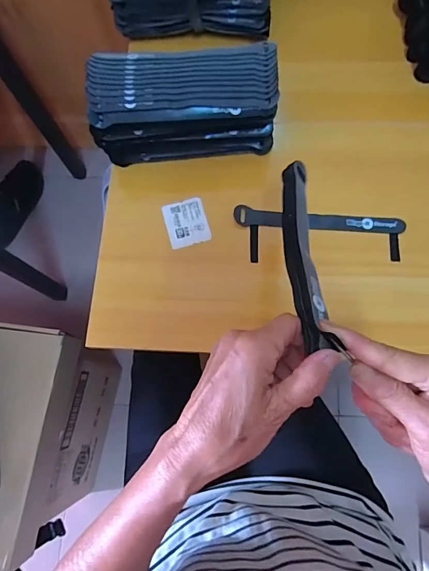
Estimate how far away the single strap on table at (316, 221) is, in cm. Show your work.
Endpoints: (233, 214), (405, 230)
Physical size ≈ 20.4 cm
Apparent size = √((405 − 233)² + (230 − 214)²) = 173 px
Focal length ≈ 380 px
Distance = focal length × physical size / apparent size = 380 × 20.4 / 173 = 44.8 cm
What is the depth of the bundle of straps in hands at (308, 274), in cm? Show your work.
Endpoints: (287, 165), (331, 349)
Physical size ≈ 14.9 cm
Apparent size = √((331 − 287)² + (349 − 165)²) = 189 px
Distance = focal length × physical size / apparent size = 380 × 14.9 / 189 = 30.0 cm
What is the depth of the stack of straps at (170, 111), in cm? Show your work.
Endpoints: (88, 111), (278, 98)
Physical size ≈ 22.2 cm
Apparent size = √((278 − 88)² + (111 − 98)²) = 190 px
Distance = focal length × physical size / apparent size = 380 × 22.2 / 190 = 44.4 cm
